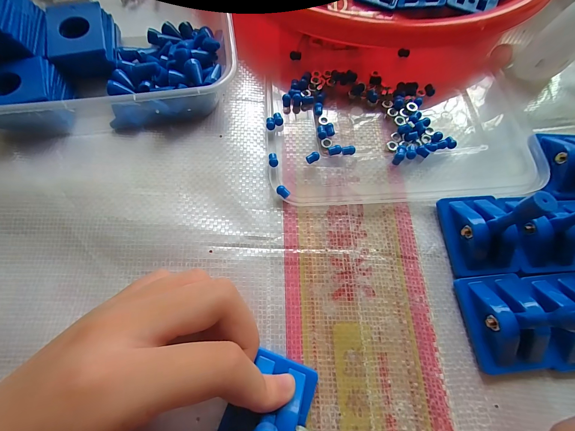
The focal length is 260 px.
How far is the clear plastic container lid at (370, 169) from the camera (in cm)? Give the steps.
Opposite edges: (264, 145), (539, 148)
Actual span ≈ 17.3 cm
Apparent span = sqrt((539 - 264)^2 + (148 - 145)^2) = 275 px
Depth = focal length * actual span / apparent span = 260 * 17.3 / 275 = 16.4 cm
